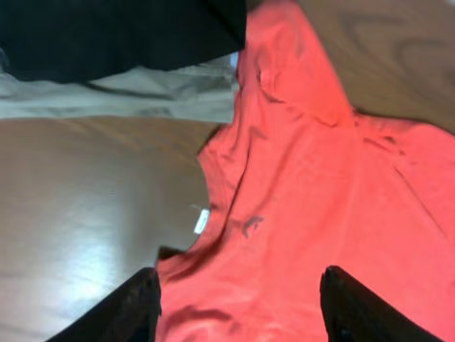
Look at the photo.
Vertical offset of the folded khaki garment near 113,96 w.r.t. gripper axis, end-effector frame. I need it in millimeters.
Answer: Up: 4 mm
How far do I need to slide sideways to line up with the folded black garment near 105,34? I need it in millimeters.
Answer: Left: 118 mm
I'd like to know the vertical offset, gripper frame, from my fingers' line to the folded black garment near 105,34. I need it in millimeters.
Answer: Up: 62 mm
How far forward, along the gripper's axis, is the folded black garment near 105,34 from the tips of the jaws? I need it in millimeters.
Answer: 223 mm
Which way is the folded khaki garment near 113,96, left or right of the gripper jaws?
Answer: Left
